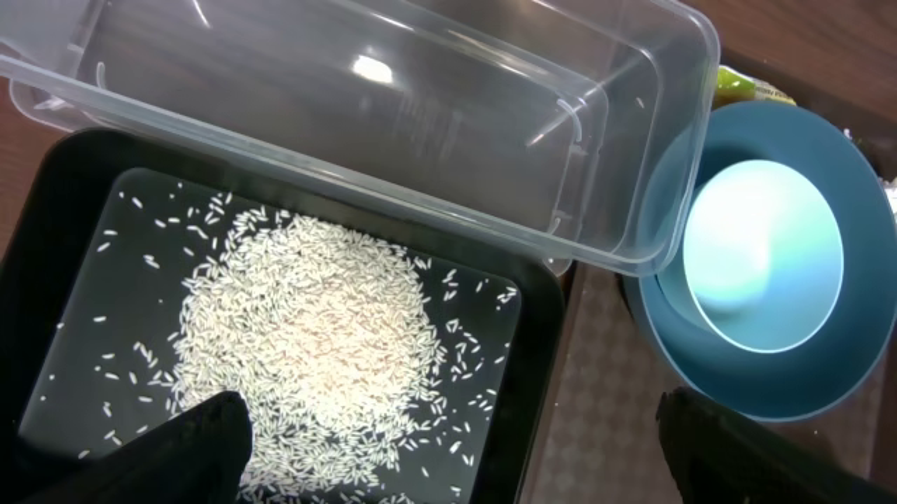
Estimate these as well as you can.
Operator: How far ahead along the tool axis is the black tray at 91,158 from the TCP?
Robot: Still 6.3 in.
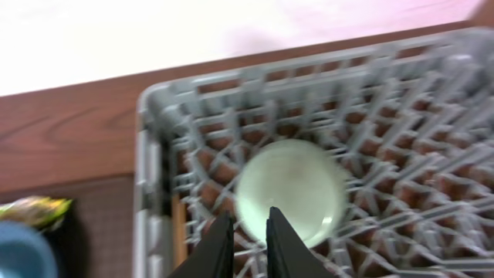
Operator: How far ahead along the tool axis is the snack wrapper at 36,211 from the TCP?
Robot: Still 8.0 in.
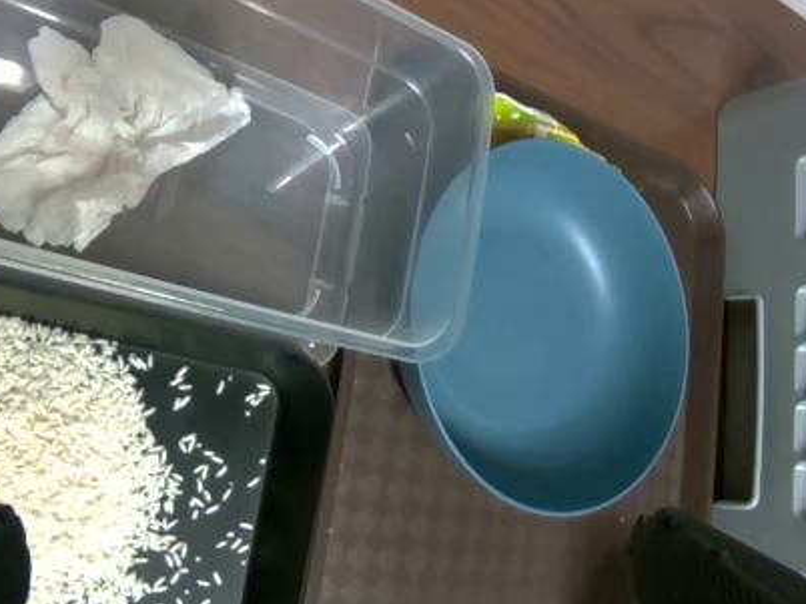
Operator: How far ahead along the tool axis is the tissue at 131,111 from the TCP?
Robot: Still 8.3 in.
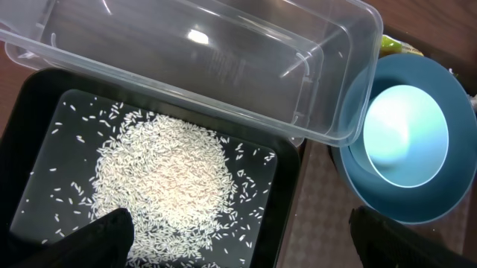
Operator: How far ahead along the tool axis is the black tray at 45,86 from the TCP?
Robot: Still 6.2 in.
